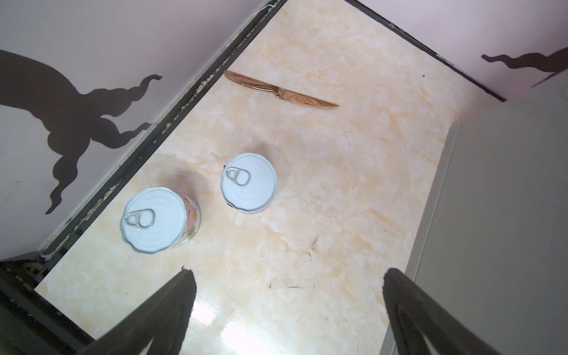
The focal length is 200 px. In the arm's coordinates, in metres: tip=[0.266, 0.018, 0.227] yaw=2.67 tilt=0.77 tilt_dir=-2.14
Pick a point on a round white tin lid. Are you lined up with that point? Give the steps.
Round white tin lid: at (152, 222)
Going straight down, the gripper lands at: (270, 249)
Error right in the image ≈ -0.143 m
Error up in the image ≈ 0.034 m
Image right, in the arm's axes = (cos(yaw), sin(yaw)) = (cos(2.67), sin(2.67)) = (-0.891, 0.454)
Image up, in the arm's axes = (-sin(yaw), cos(yaw)) = (-0.454, -0.891)
Move = error right × image right + error up × image up = -0.143 × (-0.891, 0.454) + 0.034 × (-0.454, -0.891) = (0.112, -0.095) m
New position = tip + move = (0.266, 0.018) + (0.112, -0.095) = (0.378, -0.077) m
Distance to move = √(0.112² + (-0.095)²) = 0.147 m
Lined up (within 0.02 m)? 0.147 ≥ 0.02, so no
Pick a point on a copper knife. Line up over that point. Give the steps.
Copper knife: at (285, 94)
Going straight down, the gripper lands at: (270, 249)
Error right in the image ≈ 0.021 m
Error up in the image ≈ 0.252 m
Image right, in the arm's axes = (cos(yaw), sin(yaw)) = (cos(2.67), sin(2.67)) = (-0.891, 0.454)
Image up, in the arm's axes = (-sin(yaw), cos(yaw)) = (-0.454, -0.891)
Move = error right × image right + error up × image up = 0.021 × (-0.891, 0.454) + 0.252 × (-0.454, -0.891) = (-0.133, -0.215) m
New position = tip + move = (0.266, 0.018) + (-0.133, -0.215) = (0.133, -0.197) m
Distance to move = √((-0.133)² + (-0.215)²) = 0.253 m
Already lined up (within 0.02 m)? 0.253 ≥ 0.02, so no
